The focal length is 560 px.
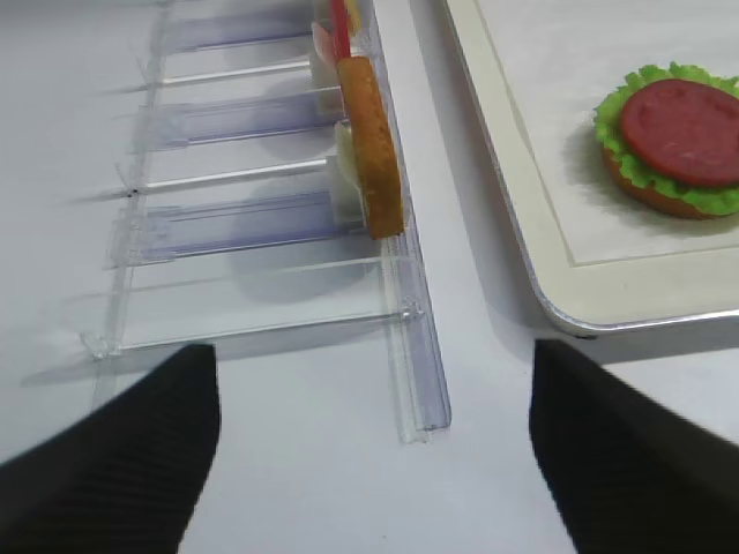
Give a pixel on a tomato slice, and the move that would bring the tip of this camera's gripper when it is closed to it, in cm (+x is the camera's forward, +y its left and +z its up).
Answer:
[681, 115], offset (21.9, -18.4, 10.8)

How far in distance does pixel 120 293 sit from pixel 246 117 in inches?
6.18

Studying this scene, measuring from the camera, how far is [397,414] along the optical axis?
283 mm

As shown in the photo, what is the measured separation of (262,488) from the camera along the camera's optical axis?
0.877 ft

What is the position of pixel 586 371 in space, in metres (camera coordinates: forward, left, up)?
(0.100, -0.038, -0.021)

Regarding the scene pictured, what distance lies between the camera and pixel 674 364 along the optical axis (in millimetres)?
289

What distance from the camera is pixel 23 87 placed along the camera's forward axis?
17.70 inches

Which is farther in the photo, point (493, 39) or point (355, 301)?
point (493, 39)

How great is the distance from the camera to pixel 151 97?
0.43 m

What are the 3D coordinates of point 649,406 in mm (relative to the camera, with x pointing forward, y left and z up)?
(88, -43, -24)

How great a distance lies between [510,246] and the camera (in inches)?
13.20

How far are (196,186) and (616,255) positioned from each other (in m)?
0.27

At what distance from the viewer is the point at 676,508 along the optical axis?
6.7cm

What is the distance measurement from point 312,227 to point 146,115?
171 millimetres

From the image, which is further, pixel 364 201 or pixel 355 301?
pixel 355 301

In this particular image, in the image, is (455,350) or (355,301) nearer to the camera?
(455,350)

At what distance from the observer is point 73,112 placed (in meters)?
0.43

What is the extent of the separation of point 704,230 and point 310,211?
0.23m
